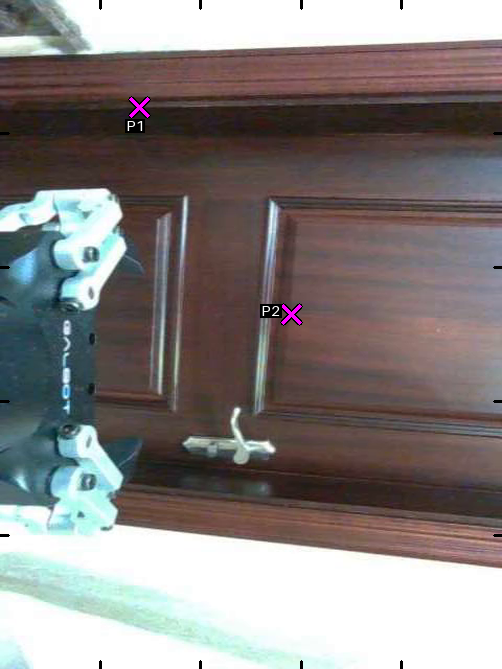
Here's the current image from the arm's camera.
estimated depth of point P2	68.1 cm
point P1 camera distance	57.3 cm
